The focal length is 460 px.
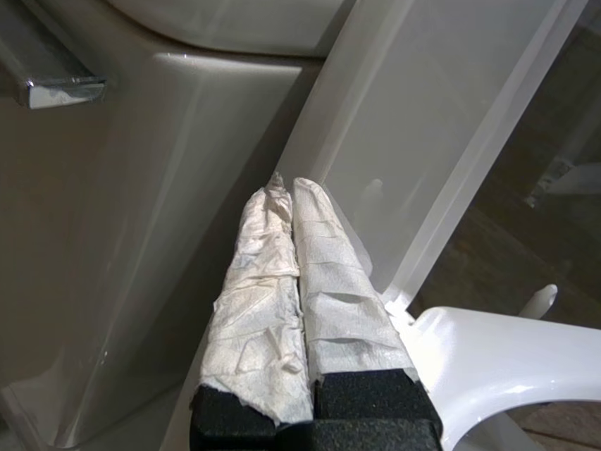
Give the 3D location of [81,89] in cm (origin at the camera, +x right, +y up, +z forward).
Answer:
(-6.3, 3.9, 12.3)

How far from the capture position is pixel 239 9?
0.117m

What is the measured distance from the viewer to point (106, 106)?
135mm

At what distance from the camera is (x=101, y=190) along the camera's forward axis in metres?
0.151

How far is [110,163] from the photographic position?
14.3 centimetres

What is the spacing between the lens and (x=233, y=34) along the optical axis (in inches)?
4.72

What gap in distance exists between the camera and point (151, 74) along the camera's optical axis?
11.9 cm

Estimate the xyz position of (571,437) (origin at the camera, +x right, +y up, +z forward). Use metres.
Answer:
(0.604, -0.479, 1.114)

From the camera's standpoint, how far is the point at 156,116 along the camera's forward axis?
12.4cm

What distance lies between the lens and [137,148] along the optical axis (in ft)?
0.434

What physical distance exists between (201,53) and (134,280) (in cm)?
8.8

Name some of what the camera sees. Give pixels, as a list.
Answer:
- chrome flush lever [32, 77]
